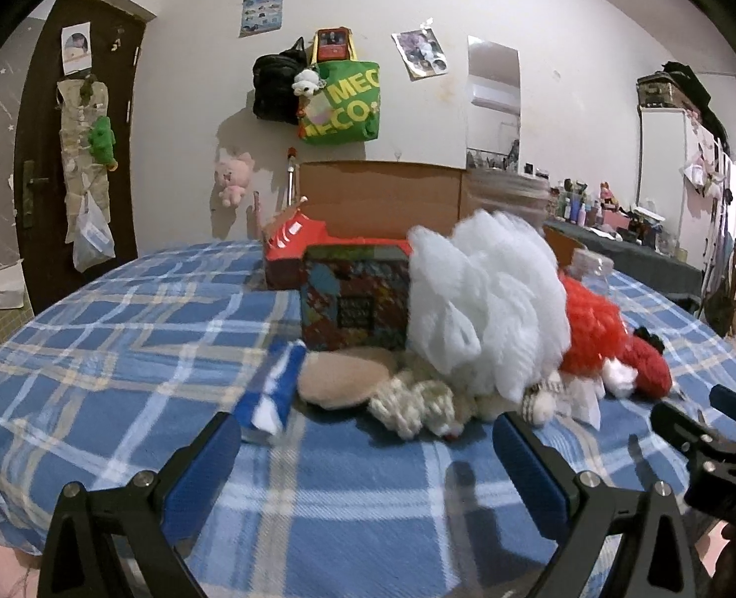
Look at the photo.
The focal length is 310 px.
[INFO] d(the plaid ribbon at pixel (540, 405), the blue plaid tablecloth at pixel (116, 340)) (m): 0.31
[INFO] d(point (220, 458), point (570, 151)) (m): 1.92
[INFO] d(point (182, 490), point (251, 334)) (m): 0.16
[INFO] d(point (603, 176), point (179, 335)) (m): 2.10
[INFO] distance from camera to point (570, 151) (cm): 130
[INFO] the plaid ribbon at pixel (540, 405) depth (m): 0.13
